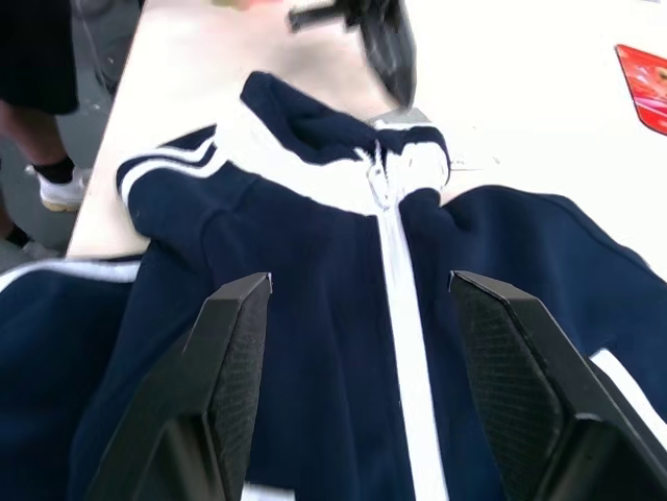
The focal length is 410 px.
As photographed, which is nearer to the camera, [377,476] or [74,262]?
[377,476]

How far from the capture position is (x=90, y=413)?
0.504 feet

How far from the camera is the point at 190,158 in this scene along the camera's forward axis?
24.1 cm

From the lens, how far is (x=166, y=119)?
306 mm

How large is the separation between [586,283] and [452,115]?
0.22 meters

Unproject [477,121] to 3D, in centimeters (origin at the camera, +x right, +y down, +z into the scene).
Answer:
(13.9, -12.1, 38.5)

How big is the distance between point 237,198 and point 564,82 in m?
0.43

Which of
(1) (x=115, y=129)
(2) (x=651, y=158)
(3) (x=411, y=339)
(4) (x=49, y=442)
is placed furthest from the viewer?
(2) (x=651, y=158)

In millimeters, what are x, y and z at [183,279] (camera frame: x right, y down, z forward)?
(-67, 13, 189)

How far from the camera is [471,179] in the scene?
0.33 meters

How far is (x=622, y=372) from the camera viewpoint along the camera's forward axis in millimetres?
194

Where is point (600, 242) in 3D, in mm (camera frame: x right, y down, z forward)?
(148, -4, 223)

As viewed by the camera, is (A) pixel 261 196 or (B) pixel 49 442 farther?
(A) pixel 261 196

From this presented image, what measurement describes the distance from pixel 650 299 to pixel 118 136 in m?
0.34

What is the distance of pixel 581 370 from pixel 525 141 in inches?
14.66

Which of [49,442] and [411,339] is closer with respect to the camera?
[49,442]

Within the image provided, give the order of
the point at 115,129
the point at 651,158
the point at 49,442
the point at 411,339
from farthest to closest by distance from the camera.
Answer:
the point at 651,158, the point at 115,129, the point at 411,339, the point at 49,442

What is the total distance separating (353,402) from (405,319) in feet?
0.16

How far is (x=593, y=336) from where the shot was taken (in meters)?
0.20

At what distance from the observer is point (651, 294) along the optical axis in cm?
21.2

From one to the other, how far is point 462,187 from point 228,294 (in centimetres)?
27.7

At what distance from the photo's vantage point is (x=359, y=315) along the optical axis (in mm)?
202

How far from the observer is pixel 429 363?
0.19 metres
